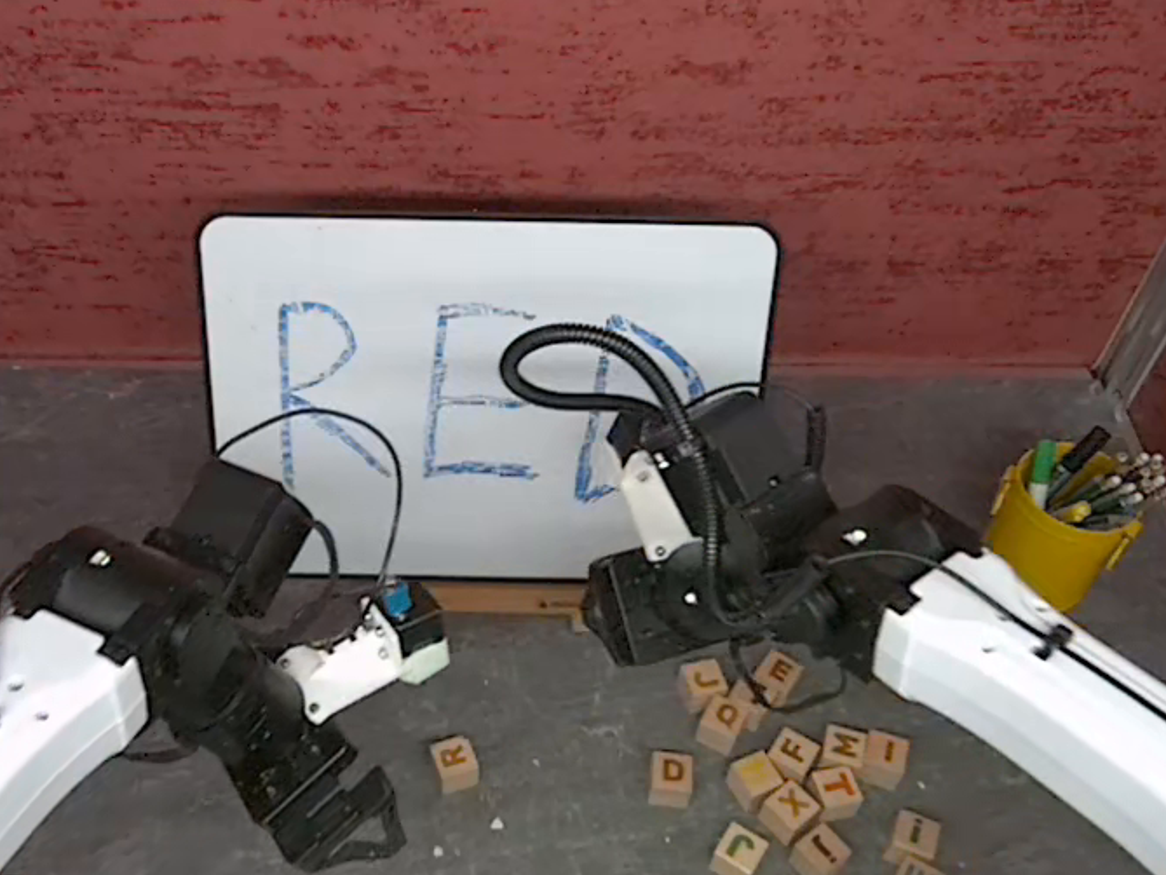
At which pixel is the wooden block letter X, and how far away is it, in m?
(786, 813), 0.915 m
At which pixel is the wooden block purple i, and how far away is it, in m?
(821, 851), 0.901 m
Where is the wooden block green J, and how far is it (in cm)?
(739, 847), 90.0 cm
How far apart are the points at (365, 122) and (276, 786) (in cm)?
59.5
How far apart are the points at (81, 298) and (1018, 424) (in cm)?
90.4
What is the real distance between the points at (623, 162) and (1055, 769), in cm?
68.9
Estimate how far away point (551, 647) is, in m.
1.036
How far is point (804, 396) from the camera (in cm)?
123.5
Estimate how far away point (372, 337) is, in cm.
92.6
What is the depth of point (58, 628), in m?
0.534
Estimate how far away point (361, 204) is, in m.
1.107
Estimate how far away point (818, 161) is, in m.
1.079
